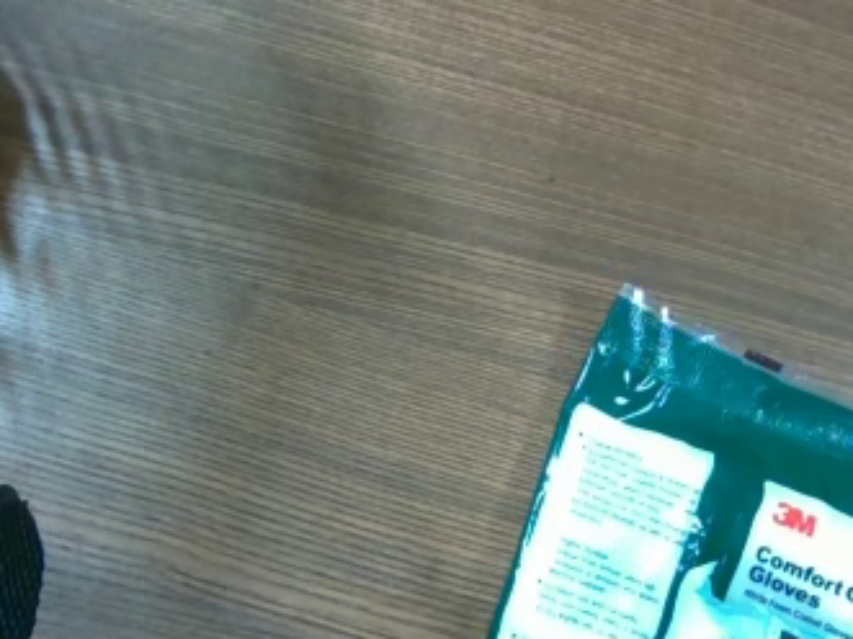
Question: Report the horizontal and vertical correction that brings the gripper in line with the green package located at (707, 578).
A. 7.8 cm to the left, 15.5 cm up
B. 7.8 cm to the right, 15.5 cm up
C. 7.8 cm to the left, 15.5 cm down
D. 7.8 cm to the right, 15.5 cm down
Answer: D

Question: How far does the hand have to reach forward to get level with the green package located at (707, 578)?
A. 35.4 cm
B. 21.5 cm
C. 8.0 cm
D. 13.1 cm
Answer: D

